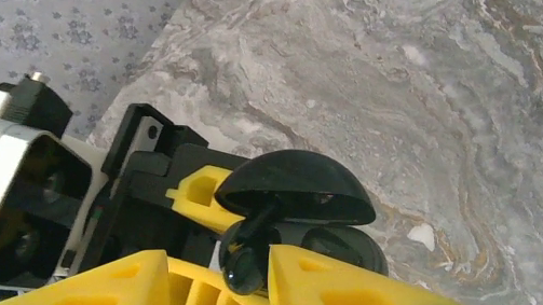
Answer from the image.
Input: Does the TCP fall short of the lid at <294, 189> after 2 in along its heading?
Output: nope
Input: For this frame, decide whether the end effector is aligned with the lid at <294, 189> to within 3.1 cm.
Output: yep
